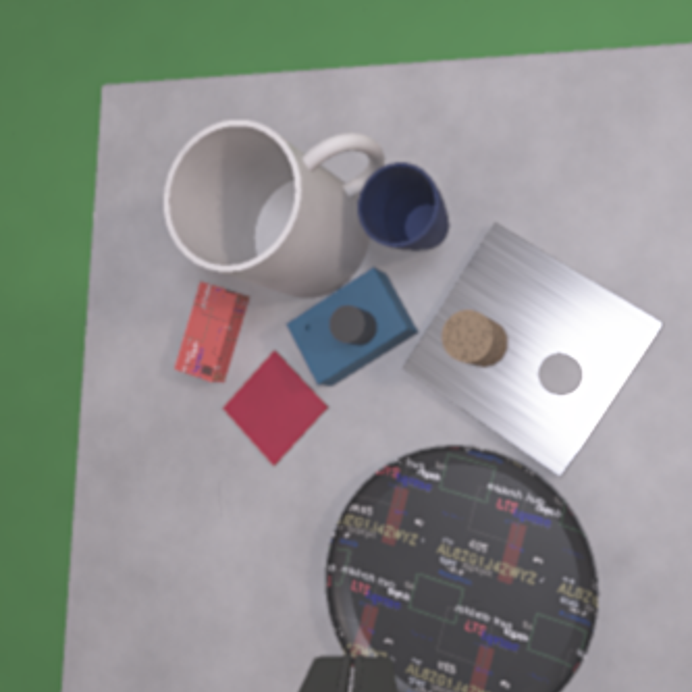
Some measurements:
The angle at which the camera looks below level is 67°.
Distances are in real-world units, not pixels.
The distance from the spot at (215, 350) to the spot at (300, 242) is 13.0cm.
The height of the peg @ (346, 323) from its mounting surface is 2.3cm.
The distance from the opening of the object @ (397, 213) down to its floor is 5.7cm.
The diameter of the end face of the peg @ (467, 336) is 3.1cm.
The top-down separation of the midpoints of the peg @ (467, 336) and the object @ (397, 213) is 8.8cm.
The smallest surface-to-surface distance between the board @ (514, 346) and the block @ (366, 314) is 0.5cm.
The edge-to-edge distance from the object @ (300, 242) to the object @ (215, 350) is 1.7cm.
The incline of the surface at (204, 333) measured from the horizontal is 0°.
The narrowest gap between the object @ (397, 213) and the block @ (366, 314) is 1.9cm.
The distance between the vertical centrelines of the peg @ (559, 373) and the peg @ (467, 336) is 5.2cm.
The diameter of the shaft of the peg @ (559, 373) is 2.7cm.
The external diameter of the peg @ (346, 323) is 2.3cm.
